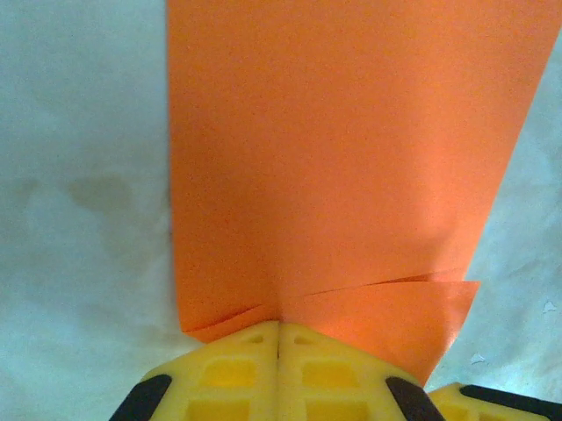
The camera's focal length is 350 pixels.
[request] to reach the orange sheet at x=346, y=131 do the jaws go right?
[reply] Yep.
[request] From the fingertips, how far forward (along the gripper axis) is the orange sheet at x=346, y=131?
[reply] 0.011 metres.
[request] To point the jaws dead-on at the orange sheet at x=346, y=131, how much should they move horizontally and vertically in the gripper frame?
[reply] Right: 0.016 metres / up: 0.054 metres.
